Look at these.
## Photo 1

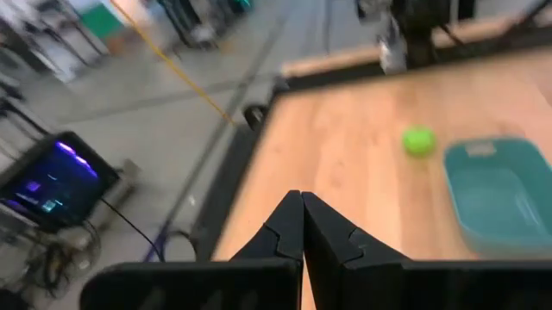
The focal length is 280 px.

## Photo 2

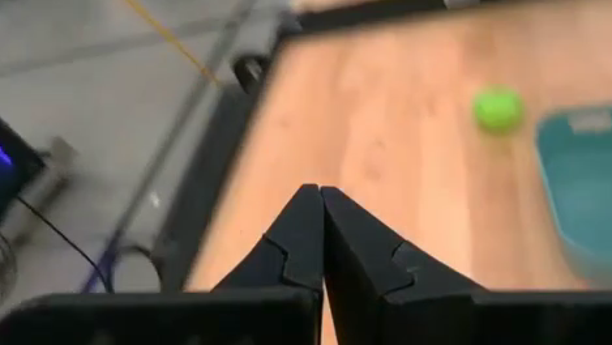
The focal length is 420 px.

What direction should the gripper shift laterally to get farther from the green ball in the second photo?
left

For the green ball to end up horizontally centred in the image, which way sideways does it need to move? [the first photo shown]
left

